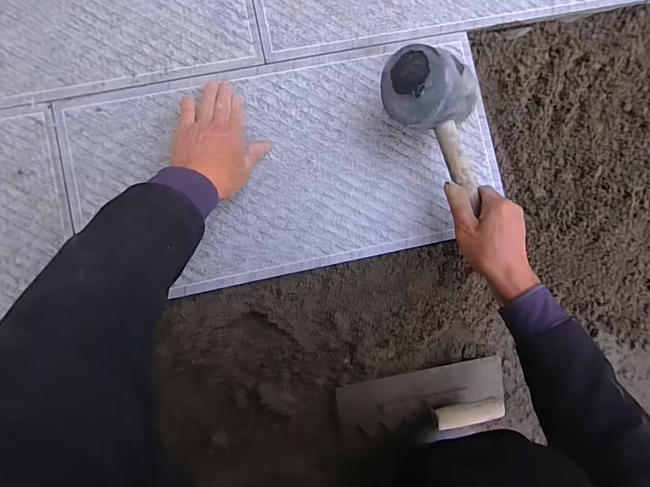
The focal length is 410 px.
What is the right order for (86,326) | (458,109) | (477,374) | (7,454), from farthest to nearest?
(477,374) → (458,109) → (86,326) → (7,454)

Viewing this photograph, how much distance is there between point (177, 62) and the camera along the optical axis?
59.6cm

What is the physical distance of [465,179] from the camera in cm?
49.6

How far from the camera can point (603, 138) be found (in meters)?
0.600

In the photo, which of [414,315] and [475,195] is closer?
[475,195]

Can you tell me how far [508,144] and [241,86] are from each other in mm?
398

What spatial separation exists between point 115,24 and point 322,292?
1.552ft

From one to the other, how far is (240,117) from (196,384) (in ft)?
1.294

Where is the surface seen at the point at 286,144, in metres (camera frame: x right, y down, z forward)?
(-0.052, -0.140, 0.588)

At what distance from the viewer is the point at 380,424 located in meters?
0.647

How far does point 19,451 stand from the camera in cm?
24.2

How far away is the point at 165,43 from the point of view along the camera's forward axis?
1.959ft

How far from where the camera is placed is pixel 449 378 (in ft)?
2.159

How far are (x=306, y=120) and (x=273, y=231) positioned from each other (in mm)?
165

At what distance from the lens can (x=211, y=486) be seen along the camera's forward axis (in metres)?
0.634

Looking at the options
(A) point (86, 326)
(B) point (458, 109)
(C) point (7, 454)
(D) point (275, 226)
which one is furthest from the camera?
(D) point (275, 226)

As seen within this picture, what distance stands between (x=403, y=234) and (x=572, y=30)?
1.379ft

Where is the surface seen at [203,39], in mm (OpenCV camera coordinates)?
(-171, -288, 599)

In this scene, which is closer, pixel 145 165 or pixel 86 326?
pixel 86 326

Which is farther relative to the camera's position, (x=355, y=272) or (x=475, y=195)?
(x=355, y=272)

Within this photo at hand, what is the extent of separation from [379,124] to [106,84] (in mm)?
382

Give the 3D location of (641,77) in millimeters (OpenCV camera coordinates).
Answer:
(494, -260, 612)

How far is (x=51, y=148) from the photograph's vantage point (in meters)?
0.588
